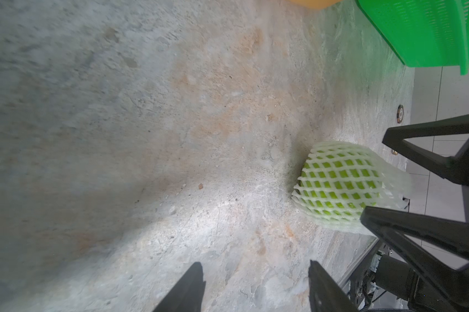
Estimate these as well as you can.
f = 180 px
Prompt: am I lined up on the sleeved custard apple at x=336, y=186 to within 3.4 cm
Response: No.

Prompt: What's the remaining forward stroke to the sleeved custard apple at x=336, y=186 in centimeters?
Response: 8.1

